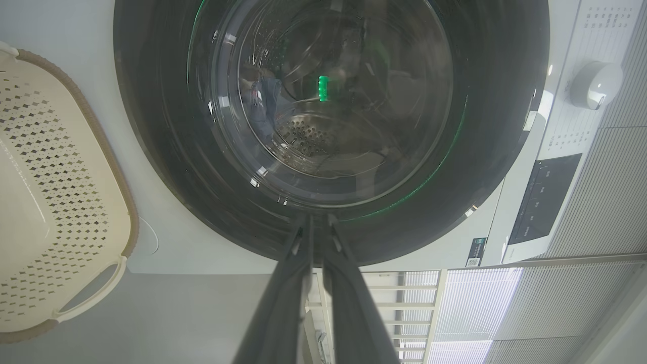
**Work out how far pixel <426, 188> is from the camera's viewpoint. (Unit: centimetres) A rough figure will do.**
35

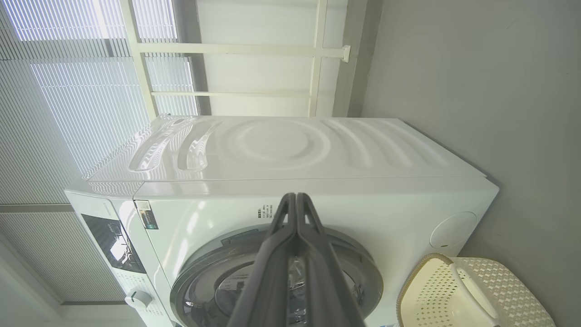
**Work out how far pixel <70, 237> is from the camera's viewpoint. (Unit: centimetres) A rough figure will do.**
182

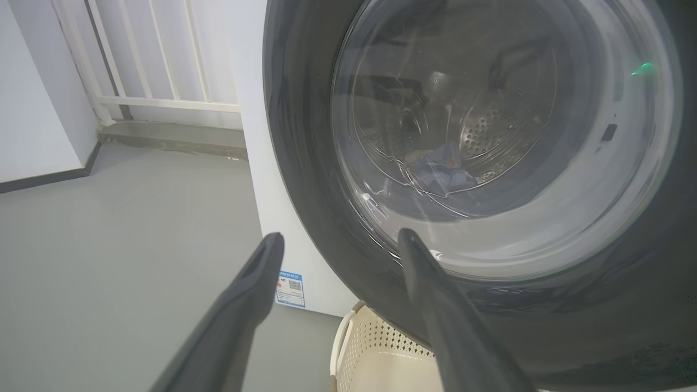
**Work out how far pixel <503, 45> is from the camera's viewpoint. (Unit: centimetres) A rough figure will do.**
32

